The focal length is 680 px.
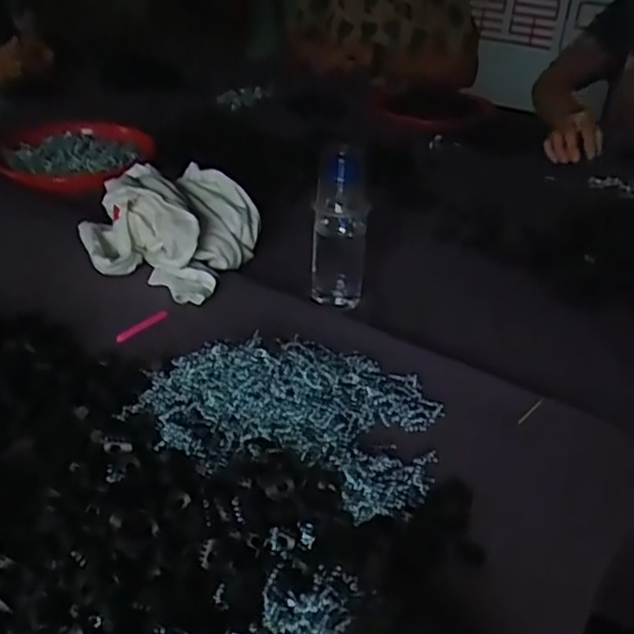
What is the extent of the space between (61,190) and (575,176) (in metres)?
0.804

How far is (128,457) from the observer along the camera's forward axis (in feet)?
1.688

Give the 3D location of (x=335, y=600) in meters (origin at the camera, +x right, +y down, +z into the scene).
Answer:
(0.012, 0.188, 0.451)

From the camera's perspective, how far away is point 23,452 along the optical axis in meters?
0.549

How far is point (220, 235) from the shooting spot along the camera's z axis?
0.806 meters

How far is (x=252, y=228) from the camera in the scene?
84.1cm

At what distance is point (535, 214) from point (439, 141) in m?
0.269

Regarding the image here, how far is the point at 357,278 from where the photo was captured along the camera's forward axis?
0.812m

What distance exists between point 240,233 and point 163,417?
31.8 cm

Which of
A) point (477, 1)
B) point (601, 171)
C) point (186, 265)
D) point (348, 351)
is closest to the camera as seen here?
point (348, 351)

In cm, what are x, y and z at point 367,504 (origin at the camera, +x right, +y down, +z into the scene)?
(3.9, 14.3, 52.0)

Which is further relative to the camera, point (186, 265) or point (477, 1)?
point (477, 1)

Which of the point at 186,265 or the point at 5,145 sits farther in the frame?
the point at 5,145

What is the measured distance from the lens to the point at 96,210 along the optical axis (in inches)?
34.46

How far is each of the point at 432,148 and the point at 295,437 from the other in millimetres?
983

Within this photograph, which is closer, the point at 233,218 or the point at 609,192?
the point at 233,218

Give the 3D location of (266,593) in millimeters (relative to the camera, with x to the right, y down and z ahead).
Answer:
(-34, 183, 451)

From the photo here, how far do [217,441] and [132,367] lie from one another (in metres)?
0.135

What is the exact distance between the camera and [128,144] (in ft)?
3.866

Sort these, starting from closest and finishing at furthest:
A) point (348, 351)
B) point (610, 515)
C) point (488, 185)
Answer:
1. point (610, 515)
2. point (348, 351)
3. point (488, 185)

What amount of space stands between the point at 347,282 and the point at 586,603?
44.5 centimetres

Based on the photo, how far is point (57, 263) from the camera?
803mm

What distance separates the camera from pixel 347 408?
0.609 m
